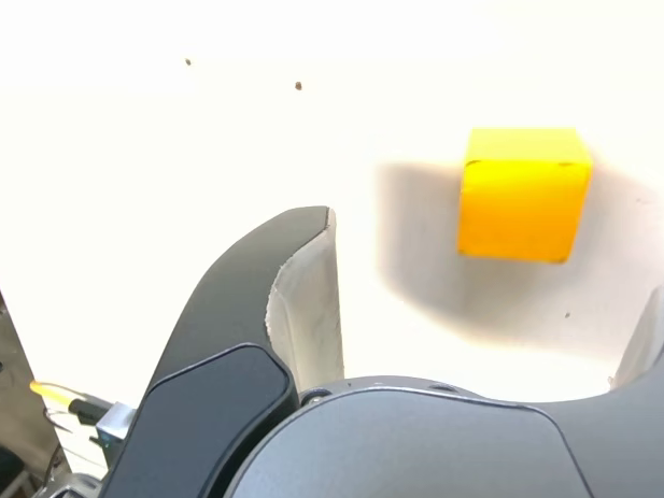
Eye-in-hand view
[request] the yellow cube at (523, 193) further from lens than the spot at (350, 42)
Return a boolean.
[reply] False
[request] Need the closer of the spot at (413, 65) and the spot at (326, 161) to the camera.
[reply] The spot at (413, 65)
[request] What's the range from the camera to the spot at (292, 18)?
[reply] About 18.0 centimetres
